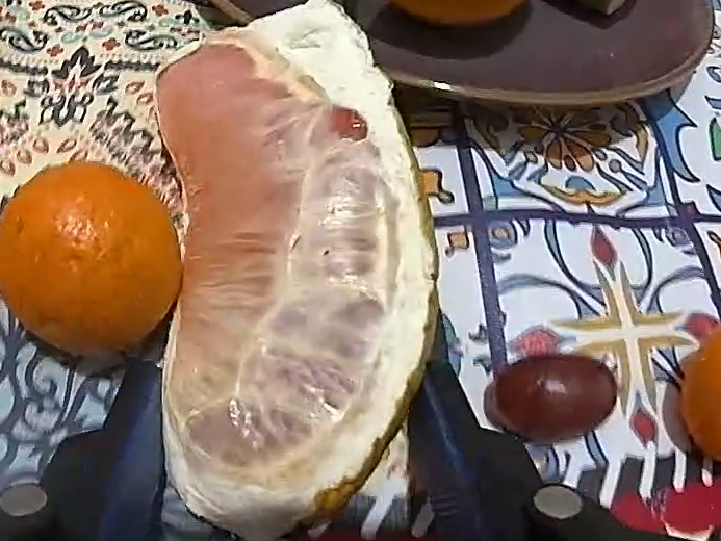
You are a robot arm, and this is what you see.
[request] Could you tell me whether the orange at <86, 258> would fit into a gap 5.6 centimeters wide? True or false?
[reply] true
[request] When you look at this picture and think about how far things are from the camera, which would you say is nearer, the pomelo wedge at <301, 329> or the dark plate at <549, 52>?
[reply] the pomelo wedge
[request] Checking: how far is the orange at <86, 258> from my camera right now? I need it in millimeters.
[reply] 105 millimeters
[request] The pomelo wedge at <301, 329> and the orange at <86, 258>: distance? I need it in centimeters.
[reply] 4.0 centimeters
